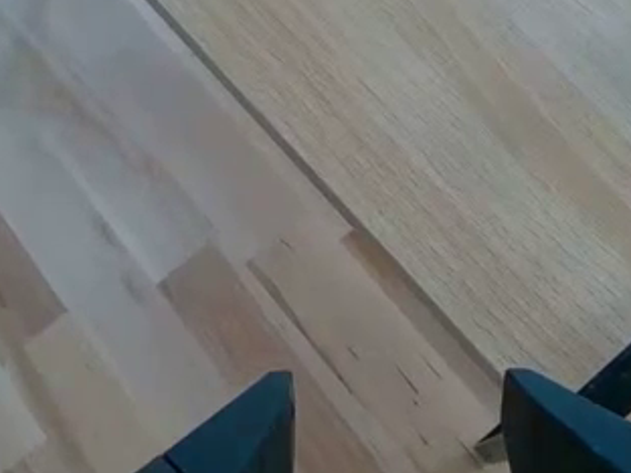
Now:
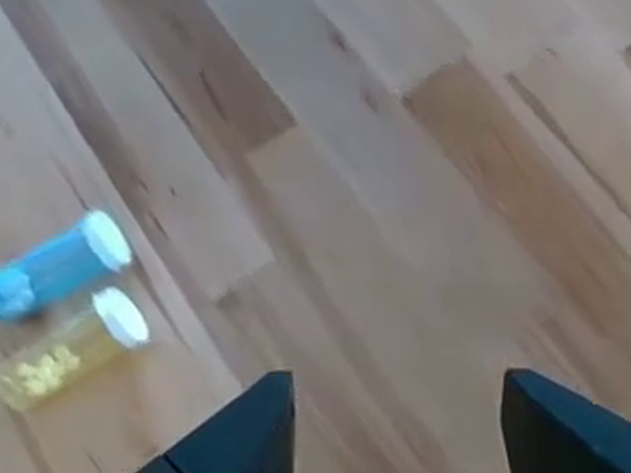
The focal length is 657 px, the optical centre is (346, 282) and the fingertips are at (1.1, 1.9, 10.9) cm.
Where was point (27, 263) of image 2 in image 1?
out of view
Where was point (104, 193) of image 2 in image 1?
out of view
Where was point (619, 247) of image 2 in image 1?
[337, 413]
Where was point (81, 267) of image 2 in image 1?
out of view
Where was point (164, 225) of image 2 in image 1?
out of view
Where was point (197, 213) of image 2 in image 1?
out of view
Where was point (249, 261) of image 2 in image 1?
[23, 442]
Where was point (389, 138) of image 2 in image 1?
[147, 322]
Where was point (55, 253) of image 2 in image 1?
out of view
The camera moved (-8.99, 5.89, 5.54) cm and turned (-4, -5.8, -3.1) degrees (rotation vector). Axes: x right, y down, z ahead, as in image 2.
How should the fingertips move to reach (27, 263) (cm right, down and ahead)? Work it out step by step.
Same point in image 1: out of view, so can't triangulate
Depth ≈ 28.8 cm
Right of the camera = (x − centre x) × depth ÷ focal length = (27 − 346) × 28.8 ÷ 657 = -14.0 cm
Down from the camera = (y − centre y) × depth ÷ focal length = (263 − 282) × 28.8 ÷ 657 = -0.8 cm
From the fingertips = (right, down, depth) − fingertips = (-14.0, -0.8, 28.8) − (1.1, 1.9, 10.9) = (-15.1, -2.7, 17.9) cm
If I closed now, would that point be between the fingertips? no
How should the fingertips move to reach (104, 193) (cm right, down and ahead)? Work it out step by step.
Same point in image 1: out of view, so can't triangulate
Depth ≈ 31.1 cm
Right of the camera ≈ -11.6 cm
Down from the camera ≈ -4.3 cm
From the fingertips = (right, down, depth) − fingertips = (-11.6, -4.3, 31.1) − (1.1, 1.9, 10.9) = (-12.7, -6.2, 20.2) cm
If I closed now, would that point be between the fingertips? no
